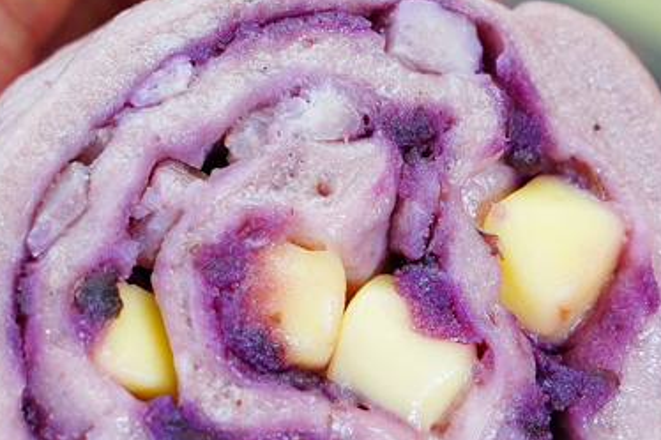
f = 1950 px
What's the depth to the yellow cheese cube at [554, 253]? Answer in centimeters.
21.5 cm
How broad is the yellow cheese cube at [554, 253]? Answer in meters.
0.013 m
